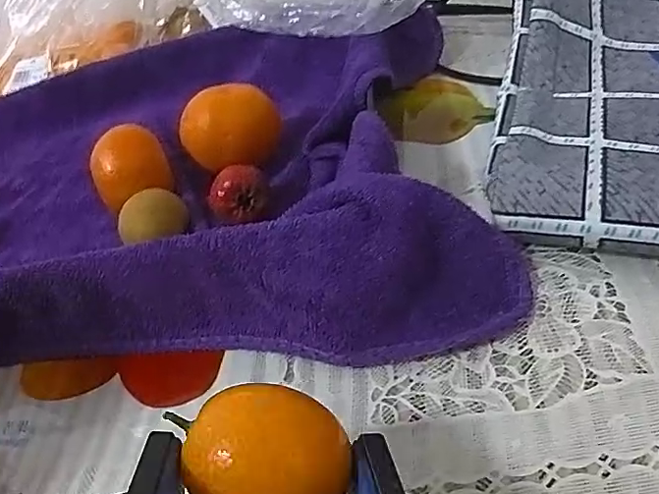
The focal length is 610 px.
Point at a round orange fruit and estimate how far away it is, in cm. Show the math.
Location: (230, 122)
Opposite edges: (179, 134), (281, 119)
Apparent size = √((281 − 179)² + (134 − 119)²) = 103 px
Physical size ≈ 4.4 cm
Depth = focal length × physical size ÷ apparent size = 610 × 4.4 ÷ 103 = 26.1 cm
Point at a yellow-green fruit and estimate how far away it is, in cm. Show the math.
Location: (153, 215)
Opposite edges: (118, 220), (185, 207)
Apparent size = √((185 − 118)² + (220 − 207)²) = 68 px
Physical size ≈ 2.6 cm
Depth = focal length × physical size ÷ apparent size = 610 × 2.6 ÷ 68 = 23.3 cm
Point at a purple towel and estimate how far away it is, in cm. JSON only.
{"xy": [365, 268], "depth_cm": 16.3}
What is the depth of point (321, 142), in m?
0.241
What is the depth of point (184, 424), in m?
0.178
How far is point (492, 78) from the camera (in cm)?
27.6
